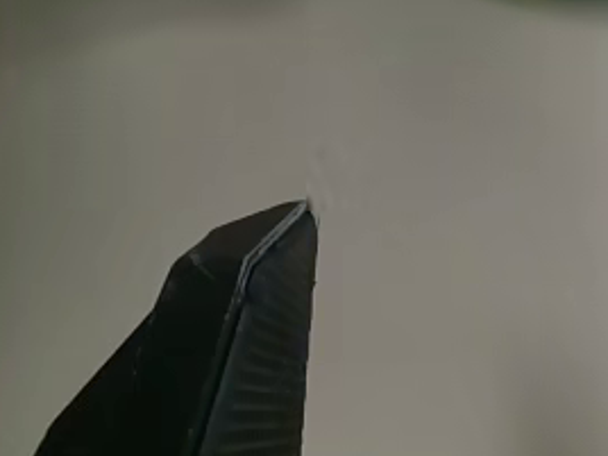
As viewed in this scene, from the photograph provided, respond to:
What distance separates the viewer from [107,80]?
0.997 ft

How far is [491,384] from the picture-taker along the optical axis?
0.228 meters

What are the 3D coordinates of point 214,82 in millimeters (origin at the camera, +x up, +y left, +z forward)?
(48, 29, 303)

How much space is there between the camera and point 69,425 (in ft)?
0.222

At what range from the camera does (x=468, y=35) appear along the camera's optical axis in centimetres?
32.2

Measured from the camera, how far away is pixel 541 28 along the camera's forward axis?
0.326 m

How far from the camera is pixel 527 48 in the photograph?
1.040 ft

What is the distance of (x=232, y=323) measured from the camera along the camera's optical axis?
0.239ft

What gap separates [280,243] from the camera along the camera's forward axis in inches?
3.38

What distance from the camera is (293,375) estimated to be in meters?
0.087

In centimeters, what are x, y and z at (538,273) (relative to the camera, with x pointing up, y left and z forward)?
(-1.3, -6.7, 25.0)

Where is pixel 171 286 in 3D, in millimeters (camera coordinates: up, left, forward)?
(-5, 11, 77)
